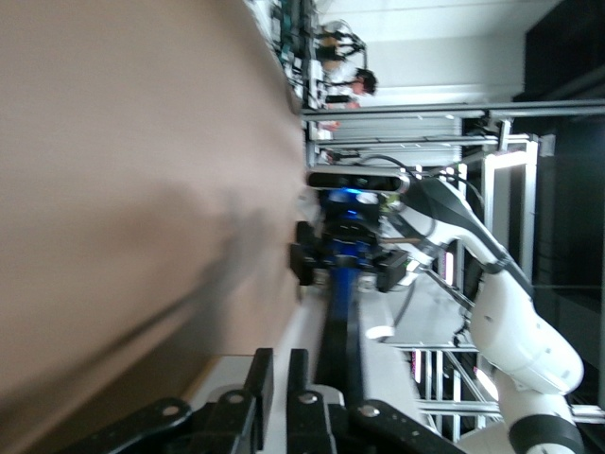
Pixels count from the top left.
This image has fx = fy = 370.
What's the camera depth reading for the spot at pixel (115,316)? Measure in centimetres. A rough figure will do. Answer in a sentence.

The z-distance from the camera to the spot at pixel (115,316) is 27 centimetres.

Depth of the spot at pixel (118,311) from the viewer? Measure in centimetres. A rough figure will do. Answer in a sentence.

The camera sees the spot at pixel (118,311) at a depth of 27 centimetres.

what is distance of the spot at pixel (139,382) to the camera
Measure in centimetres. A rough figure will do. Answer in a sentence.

Seen from the camera, the spot at pixel (139,382) lies at a depth of 29 centimetres.

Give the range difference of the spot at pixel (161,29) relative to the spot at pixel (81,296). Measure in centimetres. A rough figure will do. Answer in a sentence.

From the camera, the spot at pixel (161,29) is more distant than the spot at pixel (81,296) by 11 centimetres.

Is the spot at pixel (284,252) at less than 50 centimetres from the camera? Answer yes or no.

No.

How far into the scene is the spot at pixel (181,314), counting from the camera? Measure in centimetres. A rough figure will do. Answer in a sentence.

Measured from the camera, the spot at pixel (181,314) is 37 centimetres away.

